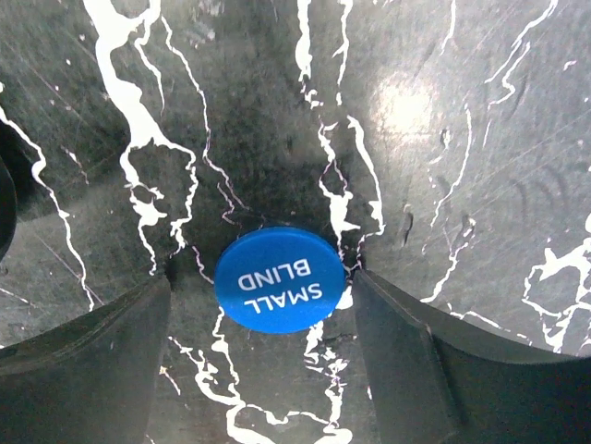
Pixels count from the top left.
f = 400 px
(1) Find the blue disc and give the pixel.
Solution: (280, 279)
